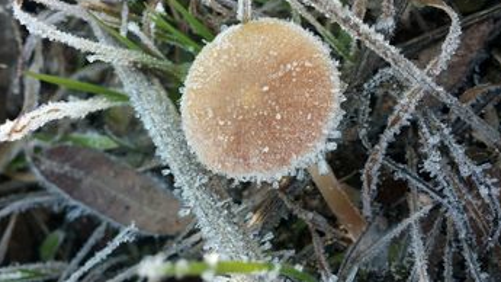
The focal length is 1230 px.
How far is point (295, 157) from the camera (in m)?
0.173
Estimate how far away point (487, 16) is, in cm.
20.5
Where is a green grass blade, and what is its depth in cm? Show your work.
Position in the image: (79, 86)
Edges: (26, 73), (128, 98)
Apparent size = √((128 − 26)² + (98 − 73)²) = 105 px
Real size ≈ 1.8 cm
Depth = focal length × real size ÷ apparent size = 1230 × 1.8 ÷ 105 = 21.1 cm
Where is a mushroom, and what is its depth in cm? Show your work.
Position in the image: (266, 109)
Edges: (217, 37), (356, 237)
Apparent size = √((356 − 217)² + (237 − 37)²) = 244 px
Real size ≈ 3.5 cm
Depth = focal length × real size ÷ apparent size = 1230 × 3.5 ÷ 244 = 17.6 cm
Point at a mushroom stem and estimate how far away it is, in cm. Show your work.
Position in the image: (337, 199)
Edges: (314, 164), (360, 234)
Apparent size = √((360 − 314)² + (234 − 164)²) = 84 px
Real size ≈ 1.4 cm
Depth = focal length × real size ÷ apparent size = 1230 × 1.4 ÷ 84 = 20.5 cm
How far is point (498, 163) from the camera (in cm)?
20.0
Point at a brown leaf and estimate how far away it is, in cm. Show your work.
Position in the image: (112, 189)
Edges: (38, 156), (186, 224)
Apparent size = √((186 − 38)² + (224 − 156)²) = 163 px
Real size ≈ 3.0 cm
Depth = focal length × real size ÷ apparent size = 1230 × 3.0 ÷ 163 = 22.6 cm
